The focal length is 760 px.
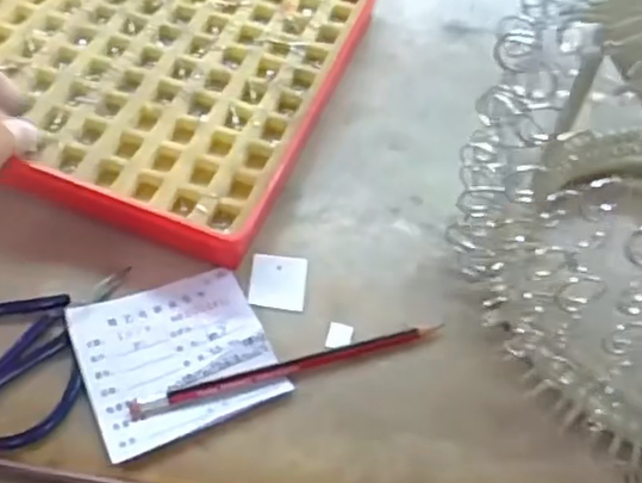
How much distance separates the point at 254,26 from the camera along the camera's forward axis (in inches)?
20.65

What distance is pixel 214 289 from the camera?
1.394 feet

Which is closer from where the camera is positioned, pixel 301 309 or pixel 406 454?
pixel 406 454

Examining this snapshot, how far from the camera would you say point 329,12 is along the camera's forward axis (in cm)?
54.2

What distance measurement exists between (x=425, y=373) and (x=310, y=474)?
0.083 m

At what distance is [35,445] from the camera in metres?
0.366

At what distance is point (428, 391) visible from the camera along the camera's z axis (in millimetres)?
401

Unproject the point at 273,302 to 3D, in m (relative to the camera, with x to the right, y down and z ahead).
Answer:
(-0.027, 0.034, 0.422)

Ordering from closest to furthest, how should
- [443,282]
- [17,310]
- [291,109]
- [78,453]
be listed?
[78,453] < [17,310] < [443,282] < [291,109]

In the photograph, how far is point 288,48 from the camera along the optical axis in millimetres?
520

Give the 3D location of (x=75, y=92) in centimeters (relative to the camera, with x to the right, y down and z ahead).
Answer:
(-15.8, -9.6, 47.6)

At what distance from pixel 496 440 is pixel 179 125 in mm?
259

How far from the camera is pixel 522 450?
384mm

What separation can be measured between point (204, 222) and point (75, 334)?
95mm

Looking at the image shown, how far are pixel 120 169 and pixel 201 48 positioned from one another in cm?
11.9

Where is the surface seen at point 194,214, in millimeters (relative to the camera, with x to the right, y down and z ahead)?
(-73, -16, 431)

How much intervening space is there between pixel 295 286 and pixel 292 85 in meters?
0.155

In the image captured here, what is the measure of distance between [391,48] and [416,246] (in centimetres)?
17.3

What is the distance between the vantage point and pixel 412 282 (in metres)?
0.441

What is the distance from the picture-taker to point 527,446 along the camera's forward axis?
0.385 meters

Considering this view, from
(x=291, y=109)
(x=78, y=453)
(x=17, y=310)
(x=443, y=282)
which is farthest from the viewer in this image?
(x=291, y=109)

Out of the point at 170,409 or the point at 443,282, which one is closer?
the point at 170,409
